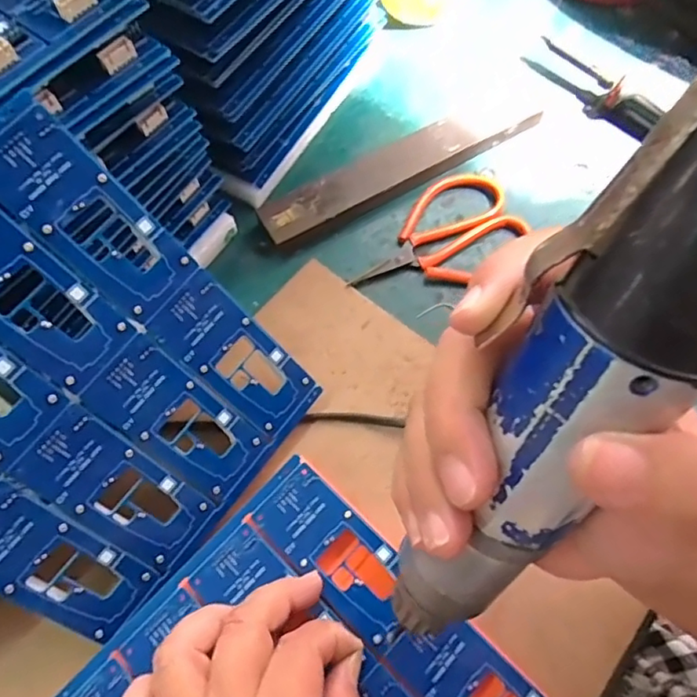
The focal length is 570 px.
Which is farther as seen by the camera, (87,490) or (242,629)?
(87,490)

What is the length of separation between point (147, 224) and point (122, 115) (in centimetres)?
5.7

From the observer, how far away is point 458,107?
40.8cm

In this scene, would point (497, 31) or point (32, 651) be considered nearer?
point (32, 651)

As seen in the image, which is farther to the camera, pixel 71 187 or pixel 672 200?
pixel 71 187

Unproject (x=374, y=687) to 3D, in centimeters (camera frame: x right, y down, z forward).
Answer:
(1.2, 15.2, 25.6)

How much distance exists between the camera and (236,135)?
33.2cm

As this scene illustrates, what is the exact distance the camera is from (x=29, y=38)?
0.742 ft

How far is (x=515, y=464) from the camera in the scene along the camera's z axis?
5.65 inches

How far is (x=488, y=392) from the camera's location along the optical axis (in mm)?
150

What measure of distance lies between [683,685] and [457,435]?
0.965 ft

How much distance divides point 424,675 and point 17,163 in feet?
0.904

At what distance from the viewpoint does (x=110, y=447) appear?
0.257 m

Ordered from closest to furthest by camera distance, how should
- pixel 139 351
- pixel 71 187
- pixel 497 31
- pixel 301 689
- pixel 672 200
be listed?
pixel 672 200 < pixel 301 689 < pixel 71 187 < pixel 139 351 < pixel 497 31

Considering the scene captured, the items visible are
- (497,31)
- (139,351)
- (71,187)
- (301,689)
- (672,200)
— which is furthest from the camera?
(497,31)

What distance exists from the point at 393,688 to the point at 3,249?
0.248m

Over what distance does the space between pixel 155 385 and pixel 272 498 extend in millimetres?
81

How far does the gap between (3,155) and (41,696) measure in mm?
249

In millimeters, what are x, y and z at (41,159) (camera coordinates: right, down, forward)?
(-121, -75, 226)

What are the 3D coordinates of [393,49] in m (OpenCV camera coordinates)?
(0.034, -0.224, 0.428)

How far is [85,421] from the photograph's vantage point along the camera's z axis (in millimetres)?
250

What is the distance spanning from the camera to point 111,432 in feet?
0.840

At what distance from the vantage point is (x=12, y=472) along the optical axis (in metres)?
0.236
